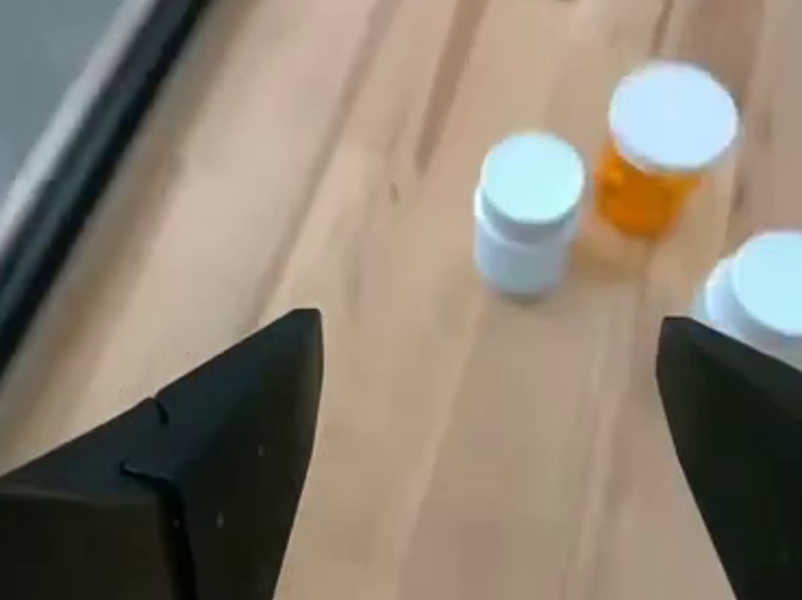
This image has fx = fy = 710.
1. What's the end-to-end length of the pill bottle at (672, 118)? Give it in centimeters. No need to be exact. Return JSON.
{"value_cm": 8}
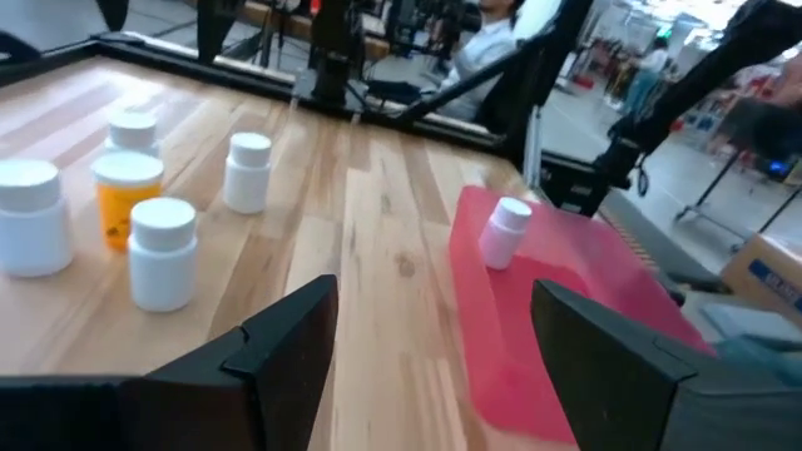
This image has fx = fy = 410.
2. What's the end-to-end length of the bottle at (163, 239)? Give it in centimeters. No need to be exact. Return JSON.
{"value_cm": 8}
